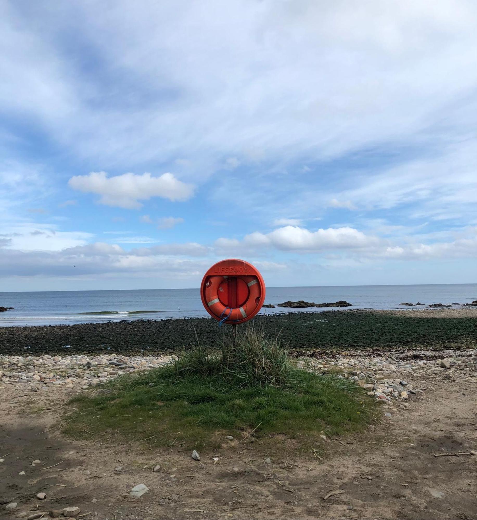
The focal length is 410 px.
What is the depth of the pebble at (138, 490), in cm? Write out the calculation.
Edge pixels: (131, 495), (146, 485)
Physical span: about 16.1 cm
Span in the image = sqrt((146 - 131)^2 + (495 - 485)^2) = 18 px
Depth = focal length * physical span / span in the image = 410 * 16.1 / 18 = 366.7 cm
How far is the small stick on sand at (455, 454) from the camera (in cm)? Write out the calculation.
Edge pixels: (433, 455), (472, 453)
Physical span: about 38.9 cm
Span in the image = sqrt((472 - 433)^2 + (455 - 453)^2) = 39 px
Depth = focal length * physical span / span in the image = 410 * 38.9 / 39 = 408.9 cm
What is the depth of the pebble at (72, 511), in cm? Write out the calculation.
Edge pixels: (62, 512), (80, 511)
Physical span: about 14.7 cm
Span in the image = sqrt((80 - 62)^2 + (512 - 511)^2) = 18 px
Depth = focal length * physical span / span in the image = 410 * 14.7 / 18 = 334.8 cm
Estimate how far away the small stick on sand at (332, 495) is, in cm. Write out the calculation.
Edge pixels: (323, 499), (344, 490)
Physical span: about 19.5 cm
Span in the image = sqrt((344 - 323)^2 + (499 - 490)^2) = 23 px
Depth = focal length * physical span / span in the image = 410 * 19.5 / 23 = 347.6 cm
